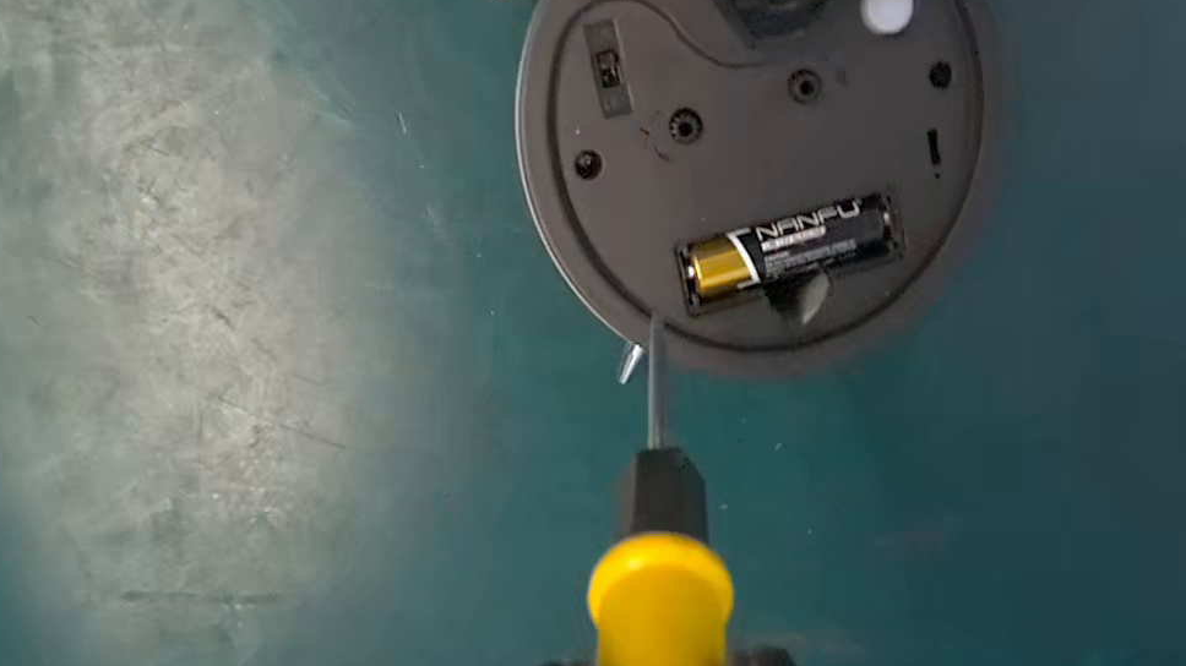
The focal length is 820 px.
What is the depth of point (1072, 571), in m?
0.286
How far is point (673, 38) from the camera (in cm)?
19.0
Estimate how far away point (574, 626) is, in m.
0.259
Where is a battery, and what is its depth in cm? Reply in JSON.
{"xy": [846, 233], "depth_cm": 19.9}
